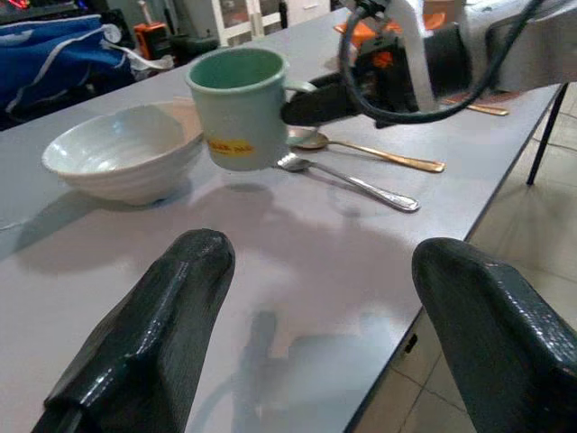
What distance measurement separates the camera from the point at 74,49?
2.143 ft

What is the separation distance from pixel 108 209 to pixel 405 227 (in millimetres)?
279

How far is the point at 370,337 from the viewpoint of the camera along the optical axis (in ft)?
0.726

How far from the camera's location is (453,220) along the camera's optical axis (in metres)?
0.298

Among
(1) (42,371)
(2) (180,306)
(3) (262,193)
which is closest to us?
(2) (180,306)

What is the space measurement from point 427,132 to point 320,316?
28.1 cm

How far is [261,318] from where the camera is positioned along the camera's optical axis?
239 mm

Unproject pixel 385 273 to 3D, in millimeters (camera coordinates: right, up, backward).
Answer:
(64, -39, -261)

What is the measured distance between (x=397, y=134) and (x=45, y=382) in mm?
389

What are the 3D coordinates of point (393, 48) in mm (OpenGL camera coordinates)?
(64, 112, -238)

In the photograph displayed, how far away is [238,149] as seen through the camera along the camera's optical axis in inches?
11.92

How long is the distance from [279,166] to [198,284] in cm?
31.7

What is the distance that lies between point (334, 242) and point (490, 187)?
15.7 cm

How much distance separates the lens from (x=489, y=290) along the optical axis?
6.8 centimetres

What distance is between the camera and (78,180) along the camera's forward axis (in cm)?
30.1

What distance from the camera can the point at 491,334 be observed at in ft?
0.220

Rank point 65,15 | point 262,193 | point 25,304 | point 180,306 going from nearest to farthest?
point 180,306, point 25,304, point 262,193, point 65,15

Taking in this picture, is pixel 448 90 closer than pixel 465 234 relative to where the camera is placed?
Yes

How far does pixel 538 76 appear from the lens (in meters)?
0.219

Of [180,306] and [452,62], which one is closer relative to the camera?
[180,306]

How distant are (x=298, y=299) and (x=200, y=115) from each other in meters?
0.168

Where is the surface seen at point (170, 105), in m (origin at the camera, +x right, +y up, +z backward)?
(-0.133, 0.122, -0.387)

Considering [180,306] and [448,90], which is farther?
[448,90]
